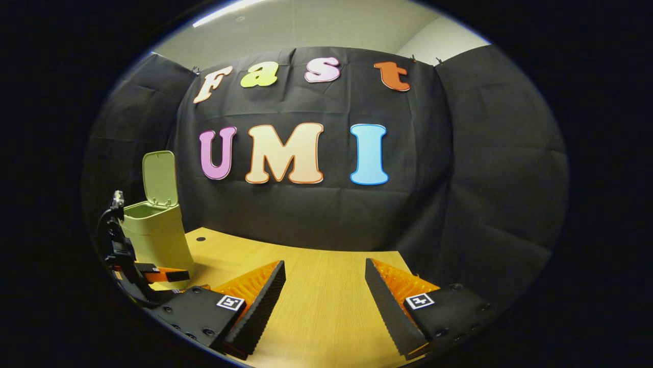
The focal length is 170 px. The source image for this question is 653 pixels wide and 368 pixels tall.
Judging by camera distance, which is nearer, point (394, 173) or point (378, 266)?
point (378, 266)

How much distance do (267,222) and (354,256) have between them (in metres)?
0.458

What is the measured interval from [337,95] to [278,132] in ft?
1.198

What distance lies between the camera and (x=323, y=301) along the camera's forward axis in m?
0.387

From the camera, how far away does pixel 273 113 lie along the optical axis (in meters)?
0.701

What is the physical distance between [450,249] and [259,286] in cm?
89.6

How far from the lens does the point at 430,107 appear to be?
64.5cm

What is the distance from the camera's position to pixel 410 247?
710 millimetres

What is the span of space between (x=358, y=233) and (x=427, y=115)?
2.577 ft

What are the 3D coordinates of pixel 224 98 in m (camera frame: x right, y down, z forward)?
(-0.633, -0.633, 0.697)

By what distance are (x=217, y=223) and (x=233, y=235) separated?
0.434 ft

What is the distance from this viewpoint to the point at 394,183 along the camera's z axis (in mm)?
689

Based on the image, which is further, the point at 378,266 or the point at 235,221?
the point at 235,221

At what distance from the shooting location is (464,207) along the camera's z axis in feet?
1.824

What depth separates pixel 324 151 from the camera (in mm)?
706

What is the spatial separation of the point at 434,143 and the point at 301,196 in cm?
72.8

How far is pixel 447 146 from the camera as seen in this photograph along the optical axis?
2.141 ft

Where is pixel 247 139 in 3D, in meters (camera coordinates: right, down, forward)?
(-0.398, -0.280, 0.712)

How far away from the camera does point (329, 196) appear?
2.342 ft

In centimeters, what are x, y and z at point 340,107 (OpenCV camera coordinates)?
(6.7, -44.8, 68.9)
